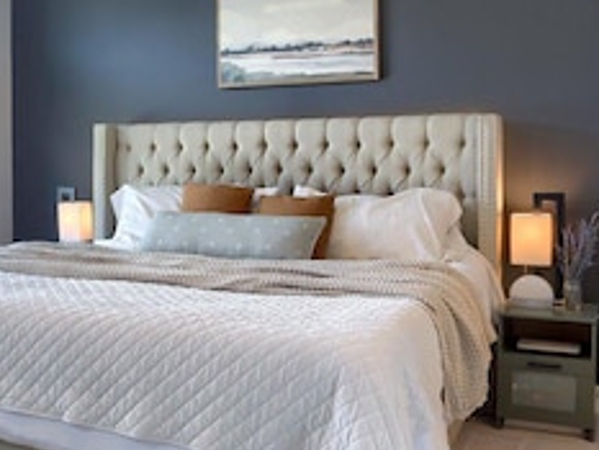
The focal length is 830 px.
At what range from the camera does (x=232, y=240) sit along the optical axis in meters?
3.74

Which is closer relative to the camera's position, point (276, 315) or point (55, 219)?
point (276, 315)

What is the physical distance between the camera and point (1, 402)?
2498mm

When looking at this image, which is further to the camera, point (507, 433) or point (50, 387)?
point (507, 433)

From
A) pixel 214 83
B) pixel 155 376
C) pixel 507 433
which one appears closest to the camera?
pixel 155 376

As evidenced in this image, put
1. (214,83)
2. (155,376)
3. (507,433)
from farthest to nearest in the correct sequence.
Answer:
(214,83) → (507,433) → (155,376)

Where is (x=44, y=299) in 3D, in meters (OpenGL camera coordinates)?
(-0.84, -0.25, -2.64)

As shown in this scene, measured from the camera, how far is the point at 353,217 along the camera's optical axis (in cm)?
401

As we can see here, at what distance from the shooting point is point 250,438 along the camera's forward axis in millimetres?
2269

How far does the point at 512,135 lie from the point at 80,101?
8.18ft

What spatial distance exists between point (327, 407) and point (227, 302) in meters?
0.63

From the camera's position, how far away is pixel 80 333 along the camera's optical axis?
8.04ft

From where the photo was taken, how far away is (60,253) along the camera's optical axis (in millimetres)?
3422

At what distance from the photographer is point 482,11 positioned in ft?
14.2

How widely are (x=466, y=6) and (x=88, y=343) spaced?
280cm

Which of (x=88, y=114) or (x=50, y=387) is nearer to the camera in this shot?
(x=50, y=387)

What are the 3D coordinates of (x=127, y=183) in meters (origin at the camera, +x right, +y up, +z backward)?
(-1.01, 0.24, -4.76)

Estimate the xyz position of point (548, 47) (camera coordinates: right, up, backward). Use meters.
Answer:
(1.15, 0.86, -4.27)

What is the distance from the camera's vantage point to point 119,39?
4.93 meters

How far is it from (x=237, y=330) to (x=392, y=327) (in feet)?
1.45

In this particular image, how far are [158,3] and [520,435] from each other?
2.95 m

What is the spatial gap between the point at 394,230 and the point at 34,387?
1932mm

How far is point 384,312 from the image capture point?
2.66 metres
